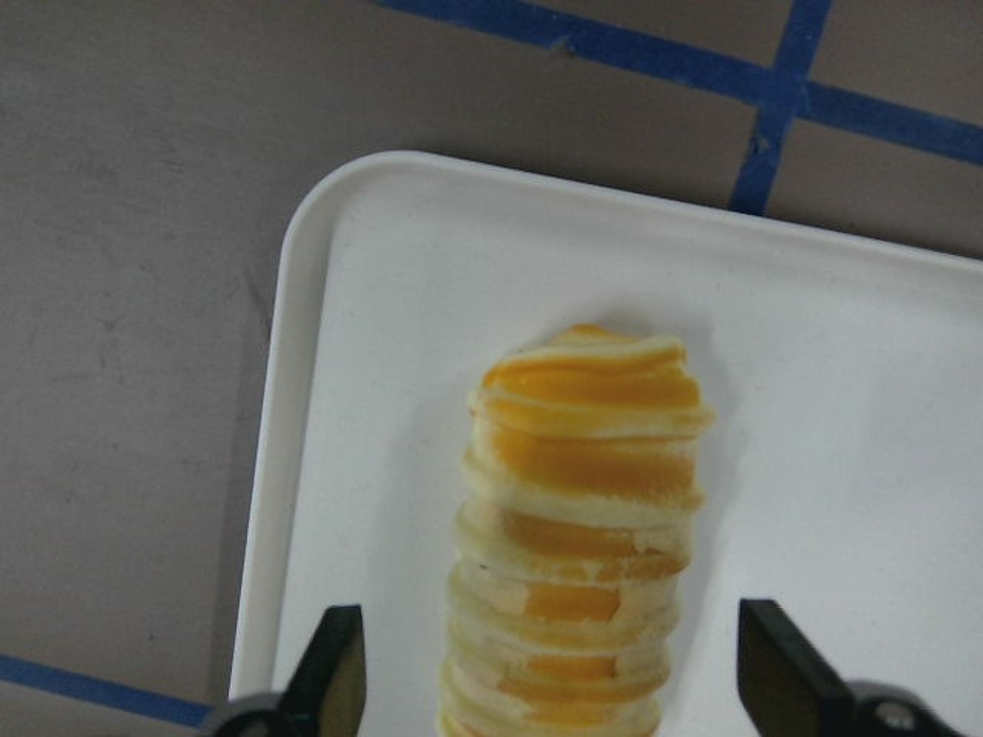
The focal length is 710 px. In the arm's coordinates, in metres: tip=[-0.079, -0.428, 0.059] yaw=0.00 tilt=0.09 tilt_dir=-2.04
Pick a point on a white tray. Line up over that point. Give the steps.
White tray: at (860, 459)
Spot straight below the gripper: (546, 590)
Gap right in the image ≈ 0.095 m
Gap up in the image ≈ 0.020 m
Image right, in the arm's axes = (cos(yaw), sin(yaw)) = (cos(0.00), sin(0.00)) = (1.000, 0.000)
Image up, in the arm's axes = (-sin(yaw), cos(yaw)) = (0.000, 1.000)
Move = gap right · image right + gap up · image up = 0.095 · (1.000, 0.000) + 0.020 · (0.000, 1.000) = (0.095, 0.020) m
Goal = tip + move = (-0.079, -0.428) + (0.095, 0.020) = (0.016, -0.408) m
Distance to move = √(0.095² + 0.020²) = 0.097 m
Lined up already (within 0.02 m)? 0.097 ≥ 0.02, so no
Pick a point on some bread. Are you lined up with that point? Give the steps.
Bread: at (579, 507)
Spot straight below the gripper: (546, 590)
Gap right in the image ≈ 0.008 m
Gap up in the image ≈ 0.023 m
Image right, in the arm's axes = (cos(yaw), sin(yaw)) = (cos(0.00), sin(0.00)) = (1.000, 0.000)
Image up, in the arm's axes = (-sin(yaw), cos(yaw)) = (0.000, 1.000)
Move = gap right · image right + gap up · image up = 0.008 · (1.000, 0.000) + 0.023 · (0.000, 1.000) = (0.008, 0.023) m
Goal = tip + move = (-0.079, -0.428) + (0.008, 0.023) = (-0.071, -0.405) m
Distance to move = √(0.008² + 0.023²) = 0.024 m
Lined up (within 0.02 m)? 0.024 ≥ 0.02, so no
